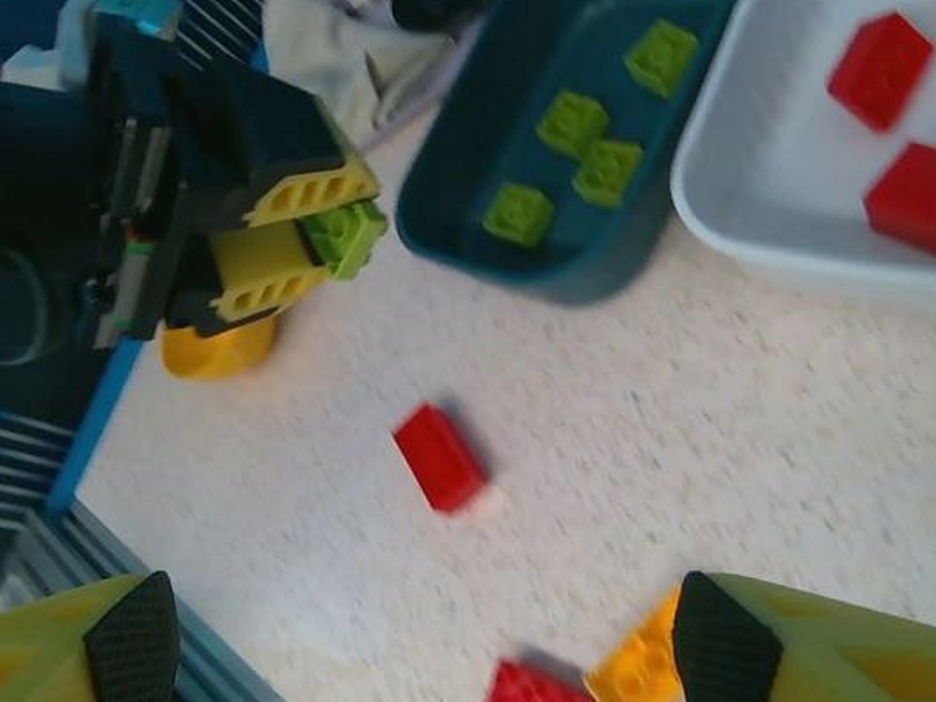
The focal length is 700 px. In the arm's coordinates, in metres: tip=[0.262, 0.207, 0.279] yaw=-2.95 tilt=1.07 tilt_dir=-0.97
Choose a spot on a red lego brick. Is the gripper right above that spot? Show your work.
Red lego brick: at (880, 71)
Going straight down, the gripper lands at: (809, 672)
Gap right in the picture ≈ 0.098 m
Gap up in the picture ≈ 0.255 m
Picture right, in the arm's axes = (cos(yaw), sin(yaw)) = (cos(-2.95), sin(-2.95)) = (-0.982, -0.190)
Picture up, in the arm's axes = (-sin(yaw), cos(yaw)) = (0.190, -0.982)
Move = gap right * picture right + gap up * picture up = 0.098 * (-0.982, -0.190) + 0.255 * (0.190, -0.982) = (-0.048, -0.269) m
Target = tip + move = (0.262, 0.207) + (-0.048, -0.269) = (0.214, -0.062) m
Length of the move = sqrt((-0.048)^2 + (-0.269)^2) = 0.273 m
Lined up (within 0.02 m)? 0.273 >= 0.02, so no
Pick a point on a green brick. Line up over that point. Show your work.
Green brick: at (658, 59)
Going straight down, the gripper lands at: (809, 672)
Gap right in the picture ≈ 0.004 m
Gap up in the picture ≈ 0.334 m
Picture right, in the arm's axes = (cos(yaw), sin(yaw)) = (cos(-2.95), sin(-2.95)) = (-0.982, -0.190)
Picture up, in the arm's axes = (-sin(yaw), cos(yaw)) = (0.190, -0.982)
Move = gap right * picture right + gap up * picture up = 0.004 * (-0.982, -0.190) + 0.334 * (0.190, -0.982) = (0.060, -0.329) m
Target = tip + move = (0.262, 0.207) + (0.060, -0.329) = (0.322, -0.122) m
Length of the move = sqrt(0.060^2 + (-0.329)^2) = 0.334 m
Lined up before the move (within 0.02 m)? 0.334 >= 0.02, so no
